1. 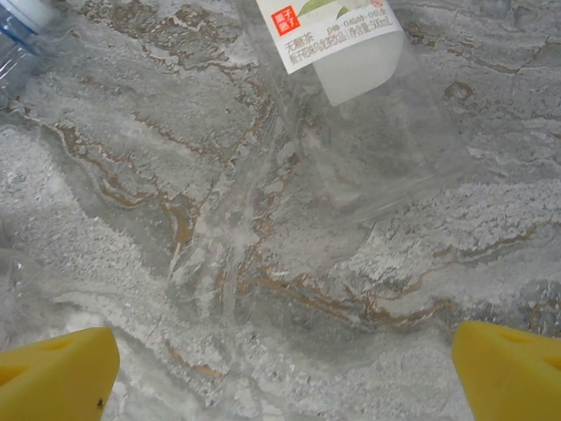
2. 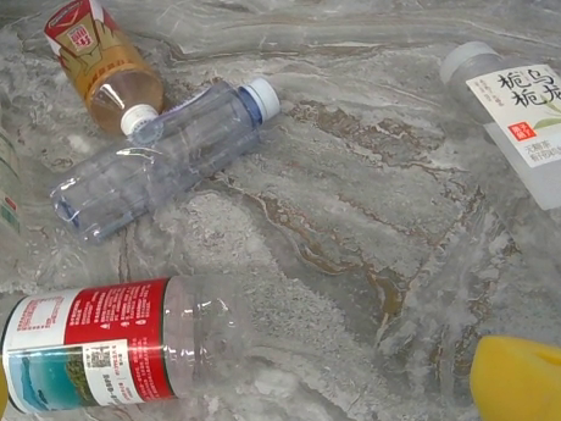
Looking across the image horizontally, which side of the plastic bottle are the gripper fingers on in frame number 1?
Left.
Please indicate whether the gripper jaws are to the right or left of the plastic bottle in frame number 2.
Right.
